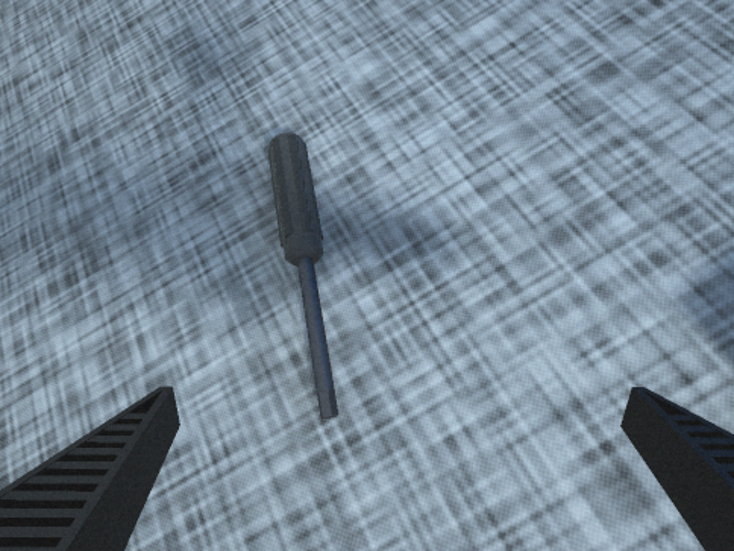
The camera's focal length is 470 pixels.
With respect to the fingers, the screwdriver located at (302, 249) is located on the left.
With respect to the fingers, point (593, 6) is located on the right.
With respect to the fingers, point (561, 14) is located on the right.
